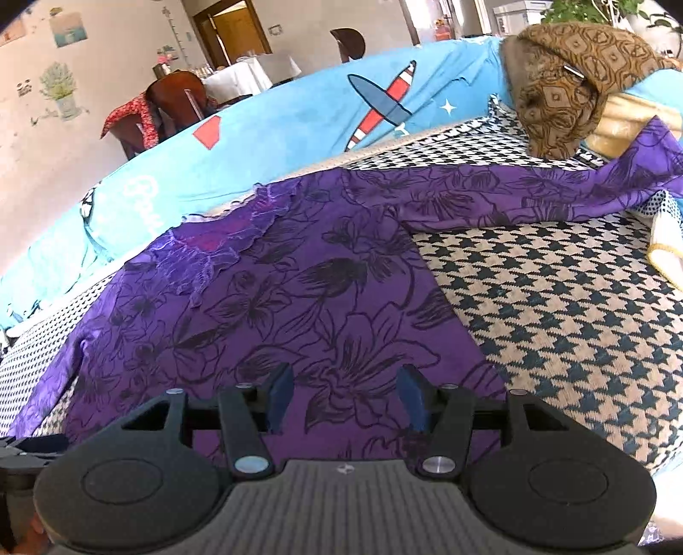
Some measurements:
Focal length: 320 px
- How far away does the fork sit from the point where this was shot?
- Fork not visible.
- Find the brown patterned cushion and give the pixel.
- (x=568, y=86)
